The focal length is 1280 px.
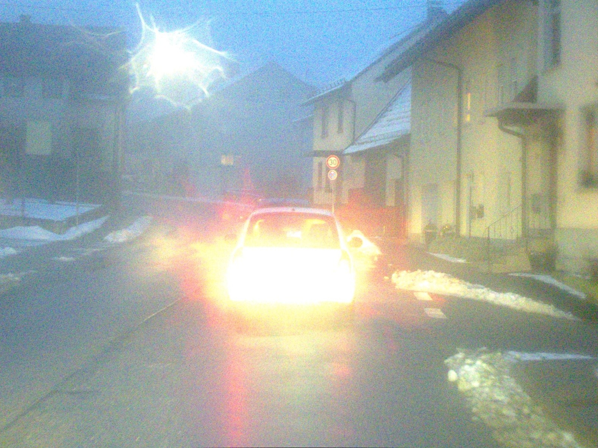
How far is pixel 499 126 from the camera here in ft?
111

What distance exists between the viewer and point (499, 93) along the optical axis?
1332 inches

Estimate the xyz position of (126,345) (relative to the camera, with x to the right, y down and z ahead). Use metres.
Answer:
(-1.74, 1.22, 12.92)

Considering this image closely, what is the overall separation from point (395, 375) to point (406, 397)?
144cm

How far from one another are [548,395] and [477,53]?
2819cm

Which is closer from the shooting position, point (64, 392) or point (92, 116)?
point (64, 392)

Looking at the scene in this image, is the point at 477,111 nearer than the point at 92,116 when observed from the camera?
Yes

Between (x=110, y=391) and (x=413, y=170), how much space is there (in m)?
36.8

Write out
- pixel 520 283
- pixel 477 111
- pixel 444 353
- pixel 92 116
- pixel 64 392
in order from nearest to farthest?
1. pixel 64 392
2. pixel 444 353
3. pixel 520 283
4. pixel 477 111
5. pixel 92 116

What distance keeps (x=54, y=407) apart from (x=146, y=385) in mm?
1199

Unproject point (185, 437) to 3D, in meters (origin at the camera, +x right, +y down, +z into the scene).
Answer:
(-0.73, 1.37, 8.28)

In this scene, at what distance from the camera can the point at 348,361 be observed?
12.3 metres

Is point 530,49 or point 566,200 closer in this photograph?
point 566,200

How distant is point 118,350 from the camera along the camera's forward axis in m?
12.8

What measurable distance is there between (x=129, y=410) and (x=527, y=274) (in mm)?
17225

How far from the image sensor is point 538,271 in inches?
1069

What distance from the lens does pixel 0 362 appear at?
466 inches

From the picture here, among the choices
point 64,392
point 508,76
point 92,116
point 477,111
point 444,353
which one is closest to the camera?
point 64,392

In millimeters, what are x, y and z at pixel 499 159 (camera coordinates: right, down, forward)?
(5272, -1679, 33658)

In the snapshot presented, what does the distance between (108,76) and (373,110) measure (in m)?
17.1

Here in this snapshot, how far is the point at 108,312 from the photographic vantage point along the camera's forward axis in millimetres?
16450

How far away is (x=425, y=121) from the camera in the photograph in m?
45.8

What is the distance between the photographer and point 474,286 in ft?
71.2
